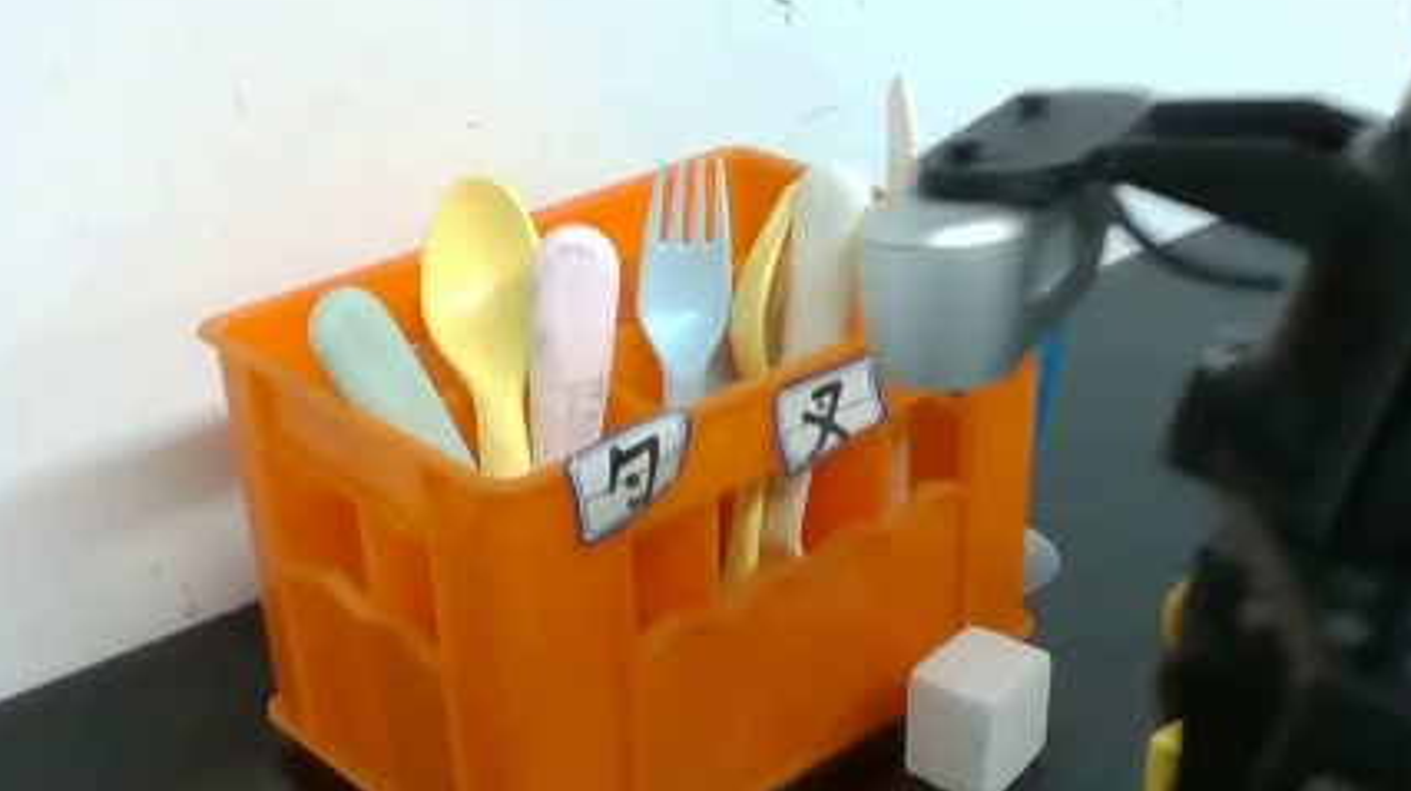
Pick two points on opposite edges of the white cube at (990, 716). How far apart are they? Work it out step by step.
True size ≈ 3.8 cm
Edge pixels: (909, 716), (1045, 716)
Apparent size = 1045 - 909 = 136 px
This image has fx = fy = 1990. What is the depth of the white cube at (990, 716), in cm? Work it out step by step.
Distance = focal length × true size / apparent size = 1990 × 3.8 / 136 = 55.6 cm
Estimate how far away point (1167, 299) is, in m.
0.87
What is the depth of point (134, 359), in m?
0.62
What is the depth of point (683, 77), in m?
0.72
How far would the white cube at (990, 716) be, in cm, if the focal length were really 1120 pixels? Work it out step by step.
Distance = focal length × true size / apparent size = 1120 × 3.8 / 136 = 31.3 cm
